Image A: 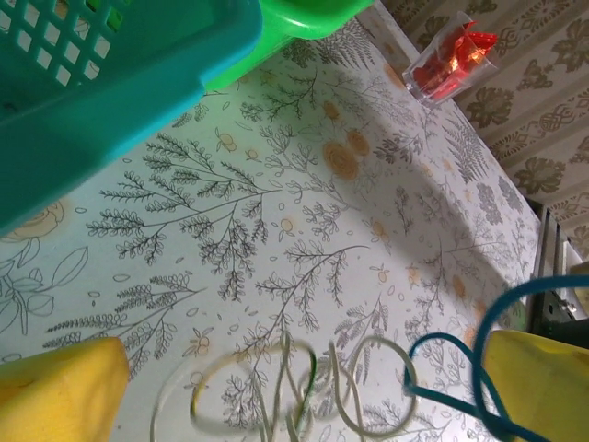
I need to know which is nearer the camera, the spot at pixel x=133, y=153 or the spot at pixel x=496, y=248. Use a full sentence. In the comparison between the spot at pixel x=133, y=153 and the spot at pixel x=496, y=248, the closer to the camera is the spot at pixel x=133, y=153.
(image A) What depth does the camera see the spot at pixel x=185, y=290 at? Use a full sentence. From where the picture was taken, the spot at pixel x=185, y=290 is about 17.9 cm away.
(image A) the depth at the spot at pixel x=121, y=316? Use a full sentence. The estimated depth of the spot at pixel x=121, y=316 from the camera is 15.8 cm.
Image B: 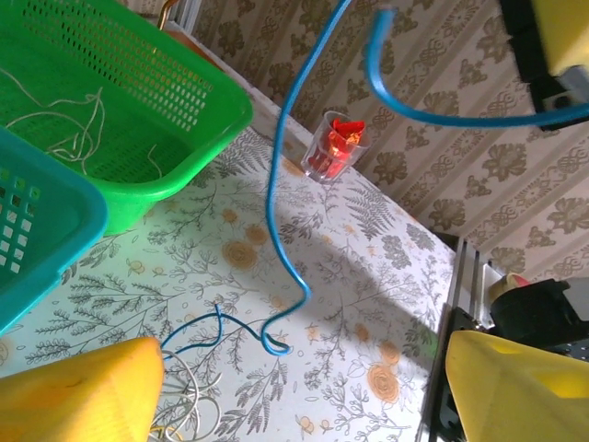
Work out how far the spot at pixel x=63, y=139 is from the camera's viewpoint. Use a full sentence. The spot at pixel x=63, y=139 sits 36.7 cm from the camera.
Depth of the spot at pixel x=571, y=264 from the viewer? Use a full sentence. The depth of the spot at pixel x=571, y=264 is 62.8 cm.
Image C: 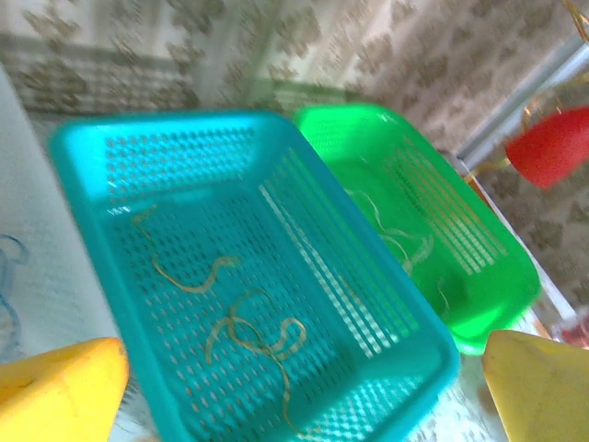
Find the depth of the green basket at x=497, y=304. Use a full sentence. The green basket at x=497, y=304 is at a depth of 48.4 cm.
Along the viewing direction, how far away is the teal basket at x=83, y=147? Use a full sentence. The distance between the camera and the teal basket at x=83, y=147 comes out to 31.2 cm.
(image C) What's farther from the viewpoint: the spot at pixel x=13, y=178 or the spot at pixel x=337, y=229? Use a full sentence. Comparing how far the spot at pixel x=13, y=178 and the spot at pixel x=337, y=229 are from the camera, the farther is the spot at pixel x=337, y=229.
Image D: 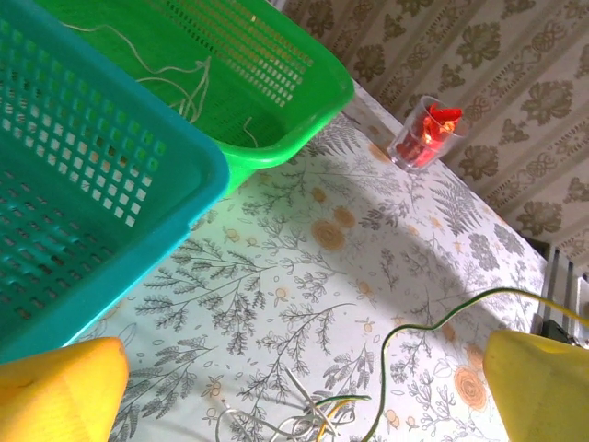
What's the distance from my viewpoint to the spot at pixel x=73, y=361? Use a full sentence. The spot at pixel x=73, y=361 is at a depth of 7.7 cm.
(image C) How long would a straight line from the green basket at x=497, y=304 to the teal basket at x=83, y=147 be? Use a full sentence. A straight line from the green basket at x=497, y=304 to the teal basket at x=83, y=147 would be 52.2 cm long.
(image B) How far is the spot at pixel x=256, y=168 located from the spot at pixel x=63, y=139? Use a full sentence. A straight line from the spot at pixel x=256, y=168 to the spot at pixel x=63, y=139 would be 23.3 cm long.
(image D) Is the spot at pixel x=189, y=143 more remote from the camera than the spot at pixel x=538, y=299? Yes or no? no
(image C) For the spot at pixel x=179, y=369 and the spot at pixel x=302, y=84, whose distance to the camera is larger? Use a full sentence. Of the spot at pixel x=179, y=369 and the spot at pixel x=302, y=84, the one with the larger depth is the spot at pixel x=302, y=84.
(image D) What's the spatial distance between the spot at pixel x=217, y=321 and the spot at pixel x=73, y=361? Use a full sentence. The real-world distance between the spot at pixel x=217, y=321 and the spot at pixel x=73, y=361 is approximately 19.8 cm.
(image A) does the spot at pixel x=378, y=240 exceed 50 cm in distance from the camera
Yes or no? no
